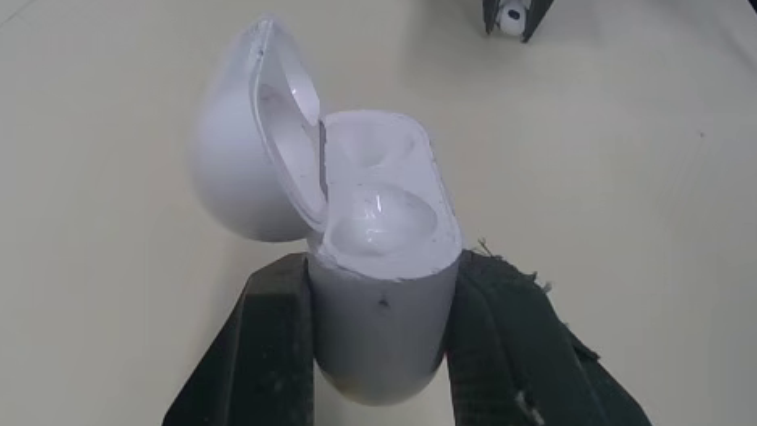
**Question:** Actual length of the lid, please. Give it in metres.
**Answer:** around 0.034 m

